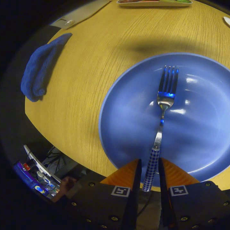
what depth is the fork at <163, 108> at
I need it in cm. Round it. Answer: 10
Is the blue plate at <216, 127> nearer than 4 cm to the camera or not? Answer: no
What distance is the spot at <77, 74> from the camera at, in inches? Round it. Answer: 7
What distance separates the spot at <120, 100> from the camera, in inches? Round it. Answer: 5
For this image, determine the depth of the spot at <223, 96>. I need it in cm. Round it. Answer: 7
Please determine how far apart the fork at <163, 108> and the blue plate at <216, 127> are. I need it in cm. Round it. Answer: 8
